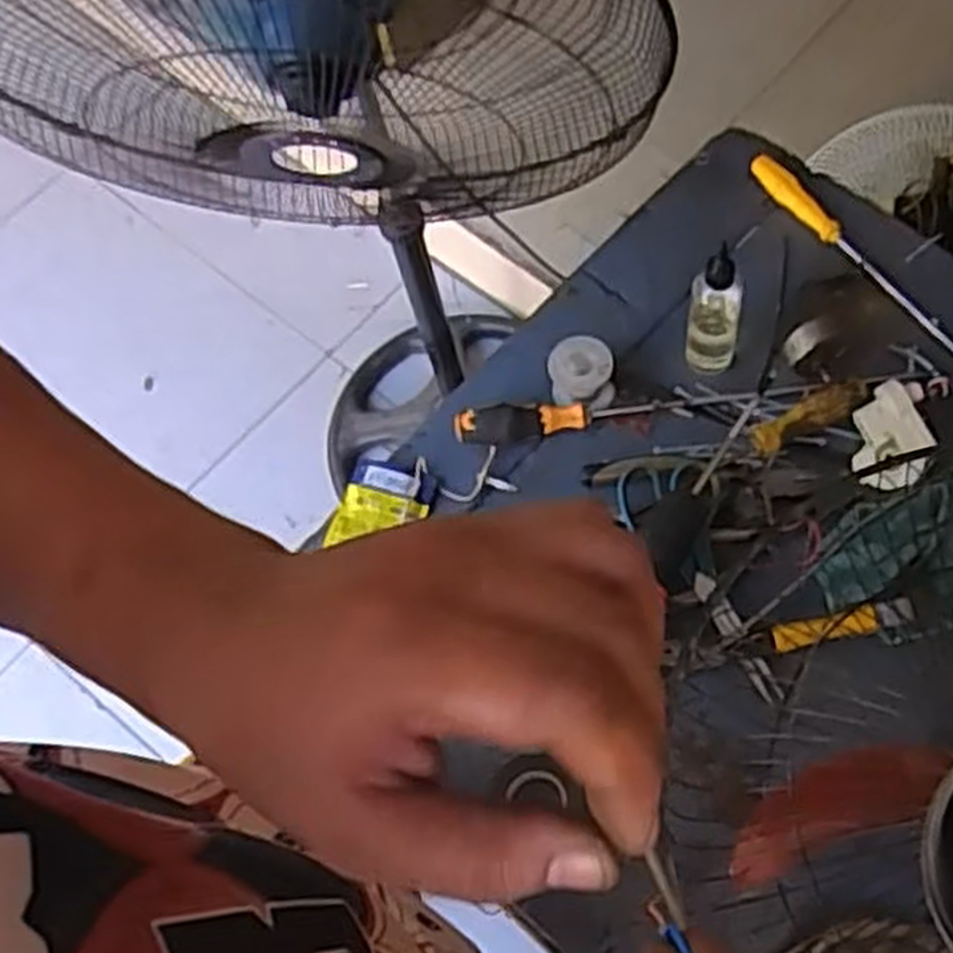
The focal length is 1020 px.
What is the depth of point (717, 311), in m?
0.788
